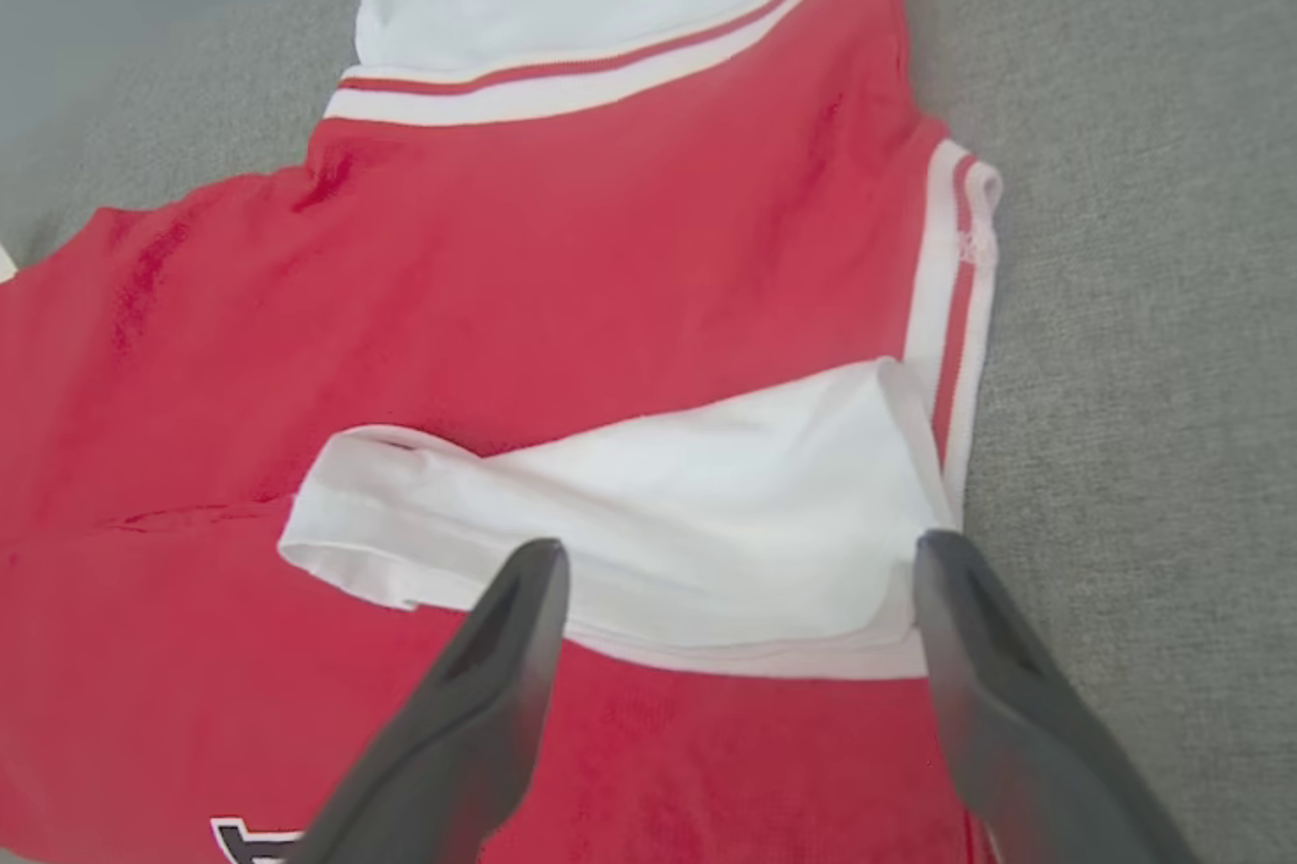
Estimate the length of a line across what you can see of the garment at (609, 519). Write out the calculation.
Actual size ≈ 13.0 cm
Opposite edges: (289, 519), (951, 519)
Apparent size = 951 - 289 = 662 px
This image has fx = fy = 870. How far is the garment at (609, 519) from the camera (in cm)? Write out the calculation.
Distance = focal length × actual size / apparent size = 870 × 13.0 / 662 = 17.1 cm
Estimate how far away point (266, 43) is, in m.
0.299
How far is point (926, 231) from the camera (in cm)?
17.2
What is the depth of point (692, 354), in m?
0.190
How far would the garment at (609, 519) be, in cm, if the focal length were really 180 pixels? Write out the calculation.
Distance = focal length × actual size / apparent size = 180 × 13.0 / 662 = 3.5 cm
